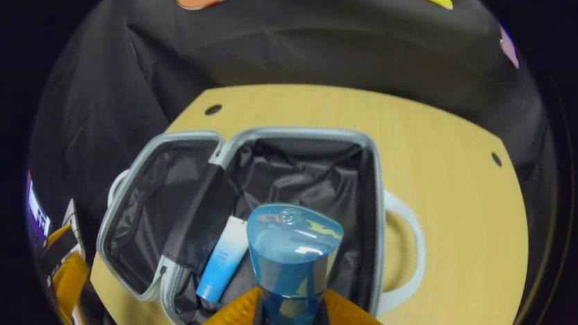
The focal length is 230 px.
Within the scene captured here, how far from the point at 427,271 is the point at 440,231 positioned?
78 millimetres

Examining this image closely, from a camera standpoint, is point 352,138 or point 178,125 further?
point 178,125

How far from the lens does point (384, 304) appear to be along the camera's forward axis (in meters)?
0.197

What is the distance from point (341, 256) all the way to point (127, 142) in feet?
2.498

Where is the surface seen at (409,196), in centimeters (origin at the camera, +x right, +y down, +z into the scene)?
(20.1, 5.9, 32.2)

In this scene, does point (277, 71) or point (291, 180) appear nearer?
point (291, 180)

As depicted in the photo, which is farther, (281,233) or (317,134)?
(317,134)

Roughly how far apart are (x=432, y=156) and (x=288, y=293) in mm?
425

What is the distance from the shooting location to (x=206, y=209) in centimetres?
27.3

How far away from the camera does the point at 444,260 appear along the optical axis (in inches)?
9.16

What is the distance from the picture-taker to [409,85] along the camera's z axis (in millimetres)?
515

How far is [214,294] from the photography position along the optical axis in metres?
0.224

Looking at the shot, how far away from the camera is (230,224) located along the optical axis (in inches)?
11.98

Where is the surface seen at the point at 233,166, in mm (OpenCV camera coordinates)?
(-86, 6, 335)

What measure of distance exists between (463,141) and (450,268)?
0.352m

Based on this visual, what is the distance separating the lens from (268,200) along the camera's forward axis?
1.083ft

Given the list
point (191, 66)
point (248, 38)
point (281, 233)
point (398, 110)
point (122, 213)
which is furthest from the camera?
point (191, 66)

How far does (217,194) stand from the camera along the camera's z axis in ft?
0.972

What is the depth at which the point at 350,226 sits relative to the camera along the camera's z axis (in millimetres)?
273

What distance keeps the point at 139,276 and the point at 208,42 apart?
76.5 cm

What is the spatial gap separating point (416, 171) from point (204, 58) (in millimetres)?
761

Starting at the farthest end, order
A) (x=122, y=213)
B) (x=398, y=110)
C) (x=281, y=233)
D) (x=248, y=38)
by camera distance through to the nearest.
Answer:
(x=248, y=38) > (x=398, y=110) > (x=122, y=213) > (x=281, y=233)

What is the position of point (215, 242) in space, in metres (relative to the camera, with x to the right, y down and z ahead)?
(-0.107, 0.128, 0.281)
